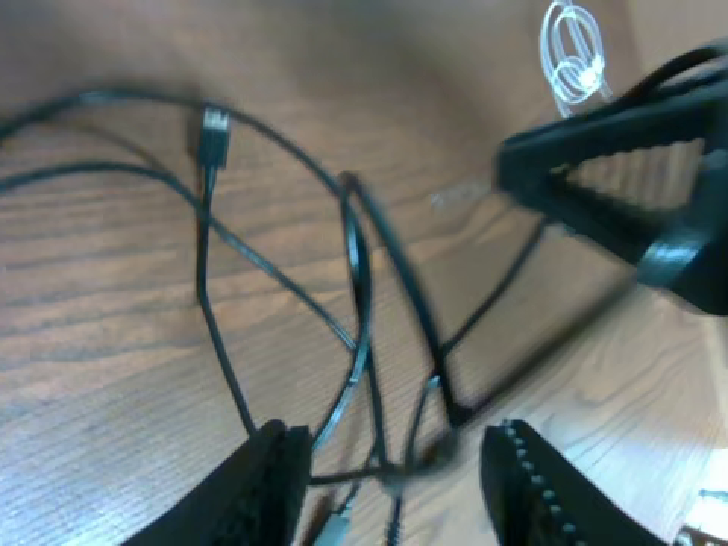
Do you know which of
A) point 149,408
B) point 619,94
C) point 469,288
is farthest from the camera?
point 619,94

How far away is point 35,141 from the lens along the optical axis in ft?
0.766

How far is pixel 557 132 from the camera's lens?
149 mm

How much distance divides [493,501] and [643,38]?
32.56 inches

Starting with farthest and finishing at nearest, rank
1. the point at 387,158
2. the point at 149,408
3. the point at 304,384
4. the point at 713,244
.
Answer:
the point at 387,158, the point at 304,384, the point at 149,408, the point at 713,244

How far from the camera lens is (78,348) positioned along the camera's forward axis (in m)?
0.234

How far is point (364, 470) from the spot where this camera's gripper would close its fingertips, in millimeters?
247

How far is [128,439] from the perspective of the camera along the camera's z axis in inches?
9.53

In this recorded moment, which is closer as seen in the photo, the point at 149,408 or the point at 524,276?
the point at 149,408

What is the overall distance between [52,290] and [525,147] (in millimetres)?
212

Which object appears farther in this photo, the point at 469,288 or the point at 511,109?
the point at 511,109

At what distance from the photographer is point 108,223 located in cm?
24.8

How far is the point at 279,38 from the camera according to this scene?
32.2 centimetres

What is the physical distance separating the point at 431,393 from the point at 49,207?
0.265 meters

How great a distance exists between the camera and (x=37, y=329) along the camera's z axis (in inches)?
8.88

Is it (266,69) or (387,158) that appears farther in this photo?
(387,158)

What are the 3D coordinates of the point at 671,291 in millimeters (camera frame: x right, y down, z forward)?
(89, 6, 136)

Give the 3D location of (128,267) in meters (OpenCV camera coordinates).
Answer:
(-0.116, -0.003, 0.251)

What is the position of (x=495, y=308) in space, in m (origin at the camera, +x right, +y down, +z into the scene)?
(0.116, 0.031, 0.426)

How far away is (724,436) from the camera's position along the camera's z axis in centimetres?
75.7

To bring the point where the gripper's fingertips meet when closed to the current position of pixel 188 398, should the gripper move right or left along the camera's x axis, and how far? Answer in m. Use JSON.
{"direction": "left", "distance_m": 0.096}

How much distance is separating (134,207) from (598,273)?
0.488m

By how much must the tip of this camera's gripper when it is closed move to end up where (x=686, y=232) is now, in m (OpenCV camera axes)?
(0.082, -0.045, 0.033)

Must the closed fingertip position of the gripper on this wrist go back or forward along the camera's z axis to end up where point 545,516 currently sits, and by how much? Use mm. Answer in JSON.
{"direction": "back", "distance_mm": 27}

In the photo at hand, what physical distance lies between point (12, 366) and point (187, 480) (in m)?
0.096

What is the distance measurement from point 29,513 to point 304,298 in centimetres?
16.5

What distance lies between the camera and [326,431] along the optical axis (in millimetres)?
309
